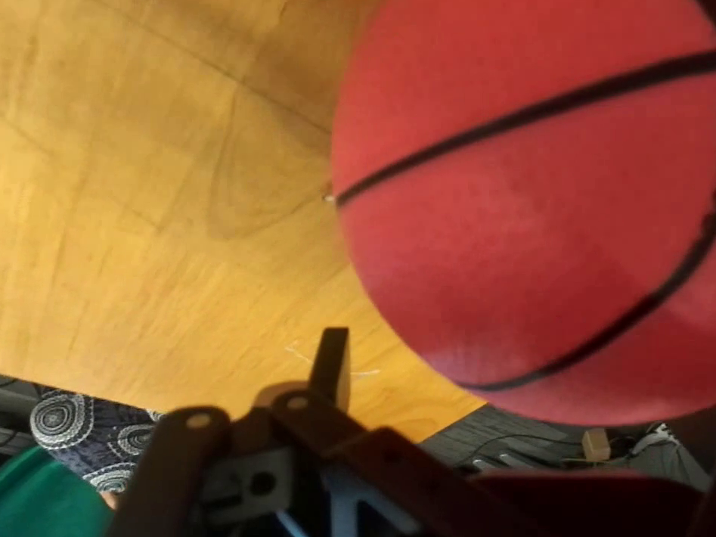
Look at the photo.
1. distance point (265, 283) and point (136, 425)
I need it in centimeters.
94
2. distance point (28, 265) and point (262, 76)
I need it in centimeters.
14
3. distance point (97, 335) and point (402, 350)
I need it in centimeters.
15
4. Point (402, 350) — depth? I need it in centimeters.
29
5. Determine whether point (28, 265) is located at a distance greater than 40cm from the camera. (yes/no)
No.
6. Give me the range from the camera to point (136, 425). I need it in centimeters.
107
7. How far away does point (262, 76) sit from the point where this was shot? I need it in centimeters.
18
8. What's the z-distance of point (265, 283) from the camera? I need it in centimeters.
25
